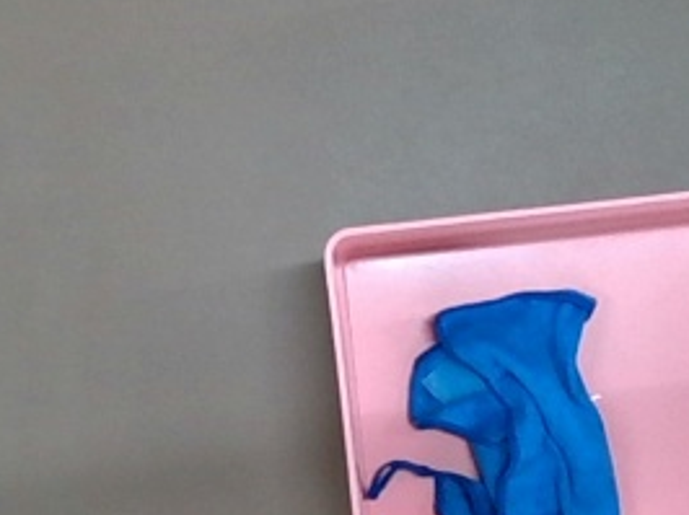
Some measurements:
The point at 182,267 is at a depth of 638 mm.
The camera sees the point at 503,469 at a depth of 615 mm.
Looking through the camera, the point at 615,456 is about 640 mm away.
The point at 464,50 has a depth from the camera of 643 mm.
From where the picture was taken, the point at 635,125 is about 643 mm away.
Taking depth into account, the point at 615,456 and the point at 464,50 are 271 mm apart.
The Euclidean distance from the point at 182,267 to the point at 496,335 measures 200 mm.
